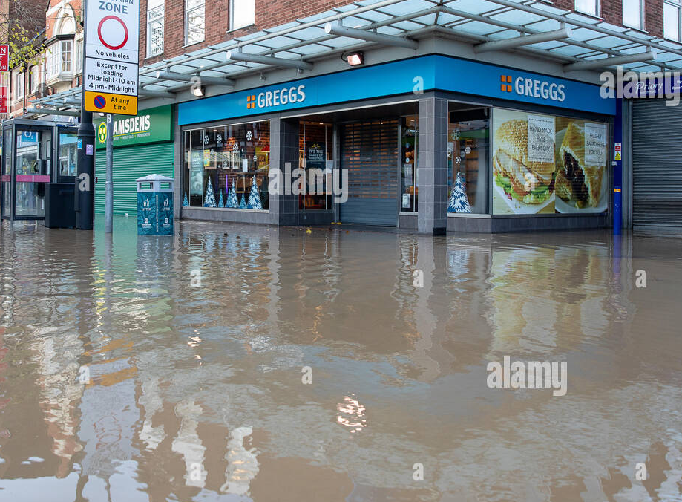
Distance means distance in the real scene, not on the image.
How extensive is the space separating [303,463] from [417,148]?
48.1 ft

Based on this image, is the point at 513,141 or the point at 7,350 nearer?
the point at 7,350

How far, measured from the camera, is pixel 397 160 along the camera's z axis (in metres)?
19.6

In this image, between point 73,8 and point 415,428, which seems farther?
point 73,8

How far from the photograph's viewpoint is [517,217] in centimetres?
1780

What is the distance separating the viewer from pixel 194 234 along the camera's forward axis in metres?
16.4

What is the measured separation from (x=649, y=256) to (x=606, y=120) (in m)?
9.73

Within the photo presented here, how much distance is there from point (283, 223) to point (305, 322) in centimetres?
1476

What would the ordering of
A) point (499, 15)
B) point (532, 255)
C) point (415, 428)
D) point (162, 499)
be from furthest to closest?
1. point (499, 15)
2. point (532, 255)
3. point (415, 428)
4. point (162, 499)

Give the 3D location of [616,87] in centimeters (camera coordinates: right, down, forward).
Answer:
(792, -472, 1993)

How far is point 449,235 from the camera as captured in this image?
1671 cm

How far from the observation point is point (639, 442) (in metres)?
3.27

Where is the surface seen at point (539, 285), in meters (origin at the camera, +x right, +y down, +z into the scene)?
(2.31, 0.40, 8.14)

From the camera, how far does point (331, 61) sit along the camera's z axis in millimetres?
18173

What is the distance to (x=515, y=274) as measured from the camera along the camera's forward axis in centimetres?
917

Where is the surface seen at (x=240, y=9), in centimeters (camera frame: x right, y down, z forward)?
(-318, -762, 2116)

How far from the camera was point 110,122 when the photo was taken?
1486 centimetres

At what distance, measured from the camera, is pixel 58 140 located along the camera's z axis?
62.2 ft

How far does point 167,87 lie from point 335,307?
62.4 feet

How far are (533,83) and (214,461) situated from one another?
54.6 ft

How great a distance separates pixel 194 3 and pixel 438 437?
903 inches

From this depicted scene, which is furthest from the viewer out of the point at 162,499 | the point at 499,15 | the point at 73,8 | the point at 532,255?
the point at 73,8
